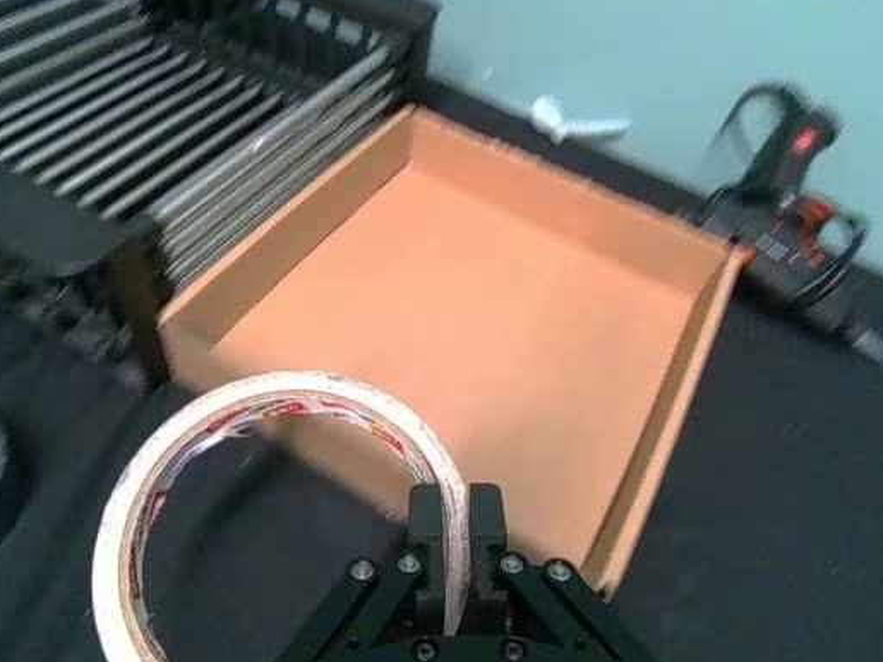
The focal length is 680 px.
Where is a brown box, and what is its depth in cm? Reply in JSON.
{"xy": [532, 307], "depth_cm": 35.3}
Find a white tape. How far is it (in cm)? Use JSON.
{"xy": [227, 410], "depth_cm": 18.9}
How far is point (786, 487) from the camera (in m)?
0.30
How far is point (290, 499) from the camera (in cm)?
26.7
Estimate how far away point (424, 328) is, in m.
0.34
